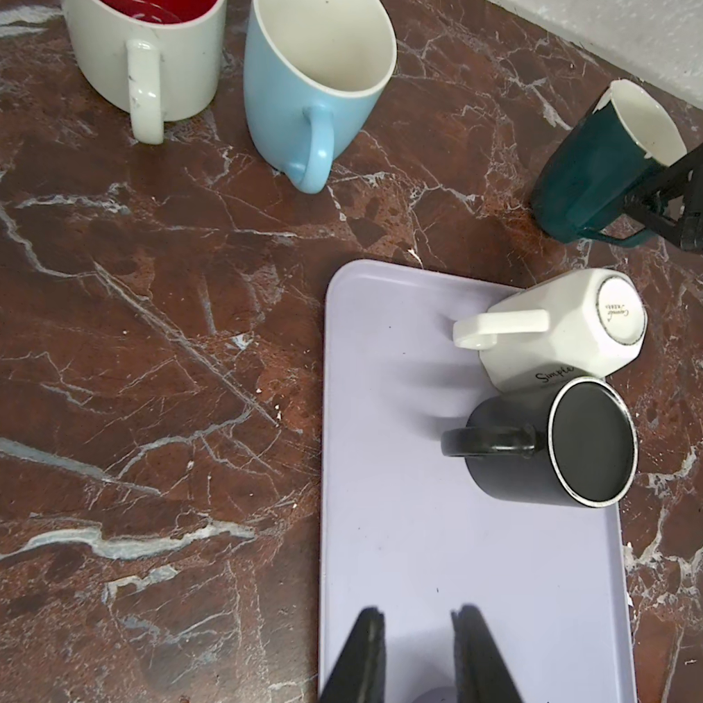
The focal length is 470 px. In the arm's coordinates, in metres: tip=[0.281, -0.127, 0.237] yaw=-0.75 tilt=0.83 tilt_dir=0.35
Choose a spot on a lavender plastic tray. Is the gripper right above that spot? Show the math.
Lavender plastic tray: pixel (425, 547)
Spot straight below the gripper: (248, 543)
Error right in the image ≈ 0.123 m
Error up in the image ≈ -0.007 m
Image right, in the arm's axes = (cos(yaw), sin(yaw)) = (cos(-0.75), sin(-0.75)) = (0.732, -0.682)
Image up, in the arm's axes = (-sin(yaw), cos(yaw)) = (0.682, 0.732)
Move = error right × image right + error up × image up = 0.123 × (0.732, -0.682) + (-0.007) × (0.682, 0.732) = (0.085, -0.089) m
Goal = tip + move = (0.281, -0.127) + (0.085, -0.089) = (0.366, -0.216) m
Length of the move = √(0.085² + (-0.089)²) = 0.123 m
Lined up (within 0.02 m)? 0.123 ≥ 0.02, so no
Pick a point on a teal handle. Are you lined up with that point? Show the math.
Teal handle: pixel (318, 116)
Spot straight below the gripper: (248, 543)
Error right in the image ≈ 0.004 m
Error up in the image ≈ 0.217 m
Image right, in the arm's axes = (cos(yaw), sin(yaw)) = (cos(-0.75), sin(-0.75)) = (0.732, -0.682)
Image up, in the arm's axes = (-sin(yaw), cos(yaw)) = (0.682, 0.732)
Move = error right × image right + error up × image up = 0.004 × (0.732, -0.682) + 0.217 × (0.682, 0.732) = (0.151, 0.156) m
Goal = tip + move = (0.281, -0.127) + (0.151, 0.156) = (0.432, 0.029) m
Length of the move = √(0.151² + 0.156²) = 0.217 m
Lined up (within 0.02 m)? 0.217 ≥ 0.02, so no
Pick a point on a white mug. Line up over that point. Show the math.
White mug: pixel (568, 327)
Spot straight below the gripper: (248, 543)
Error right in the image ≈ 0.179 m
Error up in the image ≈ 0.129 m
Image right, in the arm's axes = (cos(yaw), sin(yaw)) = (cos(-0.75), sin(-0.75)) = (0.732, -0.682)
Image up, in the arm's axes = (-sin(yaw), cos(yaw)) = (0.682, 0.732)
Move = error right × image right + error up × image up = 0.179 × (0.732, -0.682) + 0.129 × (0.682, 0.732) = (0.219, -0.028) m
Goal = tip + move = (0.281, -0.127) + (0.219, -0.028) = (0.500, -0.155) m
Length of the move = √(0.219² + (-0.028)²) = 0.221 m
Lined up to begin with (within 0.02 m)? 0.221 ≥ 0.02, so no
